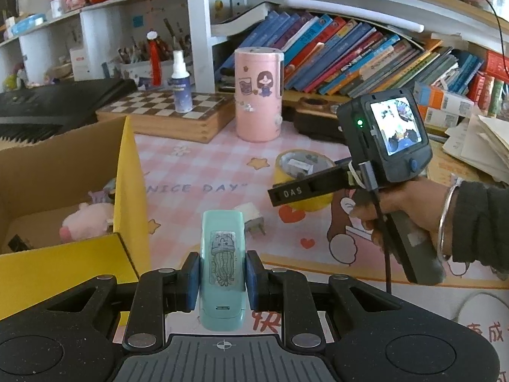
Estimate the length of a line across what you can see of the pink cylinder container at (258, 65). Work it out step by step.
Physical size ~ 8.2 cm
Edge pixels: (235, 94), (282, 94)
Size in pixels = 282 - 235 = 47 px
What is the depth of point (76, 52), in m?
0.775
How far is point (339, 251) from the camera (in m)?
0.297
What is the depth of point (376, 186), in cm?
19.1
